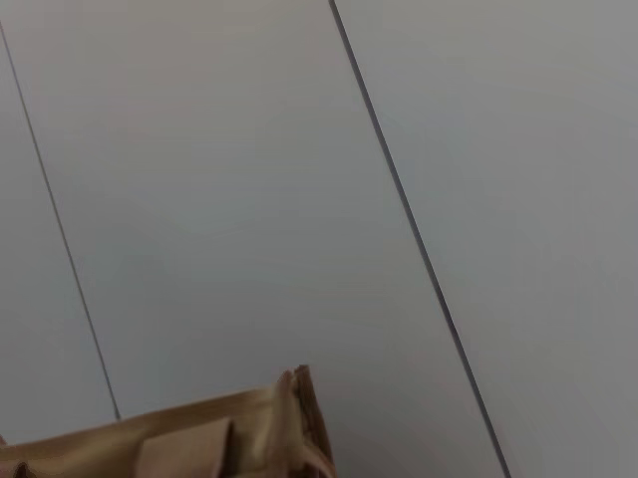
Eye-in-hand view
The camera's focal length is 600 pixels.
Report the depth value at the surface at column 157, row 110. [millimetres] Just the number.
Answer:
618
Give the 3D distance separating the surface at column 480, row 213 and the surface at column 316, row 329. [millimetres] Just the number.
Answer:
180
Which is nearer in depth, the surface at column 540, row 169 or the surface at column 266, row 131?
Answer:
surface at column 540, row 169
What's the distance between the surface at column 371, row 218 and the surface at column 540, row 169? [millimetres] Just the number.
Answer:
144
In this picture, how far from the camera is the surface at column 316, row 329? [millimetres] Just the number.
Answer:
552
Could you estimate how far the surface at column 480, row 213 is from the camera? [millimetres] Just the number.
Answer:
495
